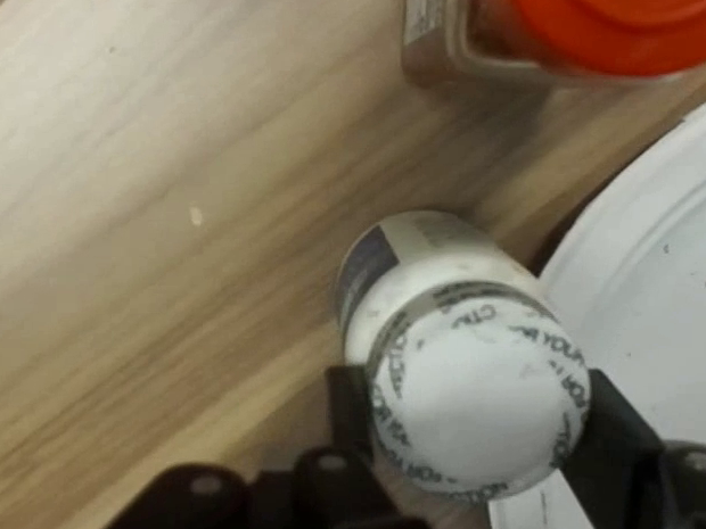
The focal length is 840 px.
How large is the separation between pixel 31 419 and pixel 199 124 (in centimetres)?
9.6

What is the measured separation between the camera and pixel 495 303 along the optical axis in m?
0.147

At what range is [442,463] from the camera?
14.7 cm

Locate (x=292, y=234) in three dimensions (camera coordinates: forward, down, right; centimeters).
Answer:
(22.5, -0.8, -1.7)

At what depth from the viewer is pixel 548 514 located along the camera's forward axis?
0.226m

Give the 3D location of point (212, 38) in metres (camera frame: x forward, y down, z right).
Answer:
(0.214, -0.058, -0.036)

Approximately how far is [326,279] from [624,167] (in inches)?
3.33

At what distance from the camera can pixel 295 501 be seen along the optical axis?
0.390ft

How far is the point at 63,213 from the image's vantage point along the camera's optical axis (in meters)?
0.220

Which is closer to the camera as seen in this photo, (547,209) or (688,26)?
(688,26)

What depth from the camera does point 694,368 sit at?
0.784 feet

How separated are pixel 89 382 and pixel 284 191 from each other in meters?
0.077

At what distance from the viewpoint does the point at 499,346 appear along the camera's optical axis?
0.475 ft

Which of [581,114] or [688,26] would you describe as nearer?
[688,26]

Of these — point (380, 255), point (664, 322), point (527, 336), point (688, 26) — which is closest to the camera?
point (688, 26)

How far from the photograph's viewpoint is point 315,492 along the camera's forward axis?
0.381ft

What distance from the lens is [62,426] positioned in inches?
9.12

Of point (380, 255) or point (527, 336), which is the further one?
point (380, 255)

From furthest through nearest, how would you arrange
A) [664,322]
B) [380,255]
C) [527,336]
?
[664,322], [380,255], [527,336]

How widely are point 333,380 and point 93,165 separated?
10.2 cm

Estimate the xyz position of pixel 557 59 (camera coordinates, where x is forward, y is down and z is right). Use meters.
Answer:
(0.119, -0.028, 0.028)

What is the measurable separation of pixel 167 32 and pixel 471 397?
126 mm

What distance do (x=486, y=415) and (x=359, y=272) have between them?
0.055 metres
